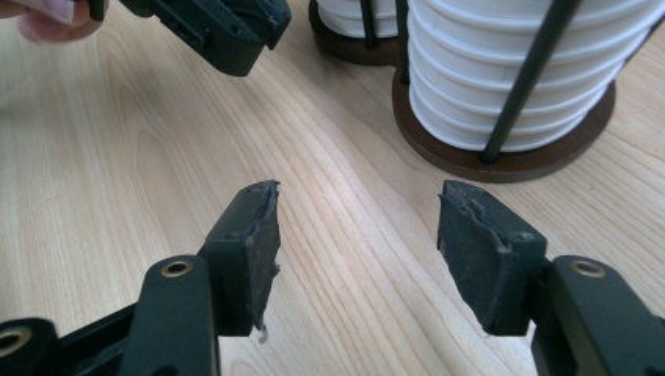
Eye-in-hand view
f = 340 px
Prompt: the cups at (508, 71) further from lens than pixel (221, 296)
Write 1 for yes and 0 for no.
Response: 1

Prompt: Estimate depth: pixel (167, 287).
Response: 6.1 cm from the camera.

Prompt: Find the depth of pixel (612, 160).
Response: Its depth is about 16.3 cm.

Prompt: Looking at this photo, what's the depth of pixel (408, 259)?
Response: Somewhere near 16.4 cm.

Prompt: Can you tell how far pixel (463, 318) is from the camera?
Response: That's 14.8 cm.

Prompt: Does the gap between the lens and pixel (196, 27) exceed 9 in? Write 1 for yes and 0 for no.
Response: 0

